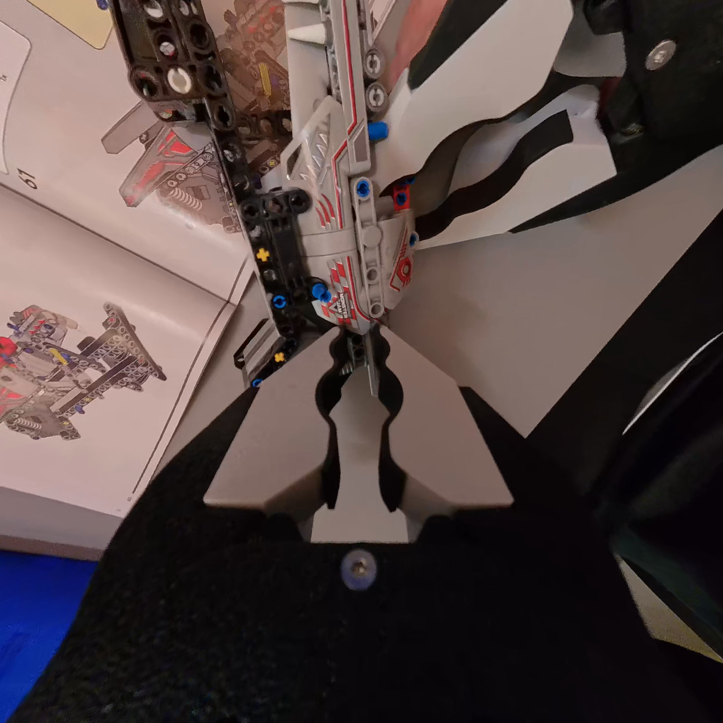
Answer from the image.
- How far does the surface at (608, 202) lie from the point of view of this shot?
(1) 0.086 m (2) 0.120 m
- 2
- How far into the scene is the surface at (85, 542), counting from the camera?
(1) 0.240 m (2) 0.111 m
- 1
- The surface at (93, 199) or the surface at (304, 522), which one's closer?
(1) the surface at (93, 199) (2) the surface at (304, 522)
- 2
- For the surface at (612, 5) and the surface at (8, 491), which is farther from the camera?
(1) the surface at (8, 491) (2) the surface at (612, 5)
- 1
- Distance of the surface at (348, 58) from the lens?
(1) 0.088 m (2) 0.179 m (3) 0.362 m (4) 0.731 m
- 1
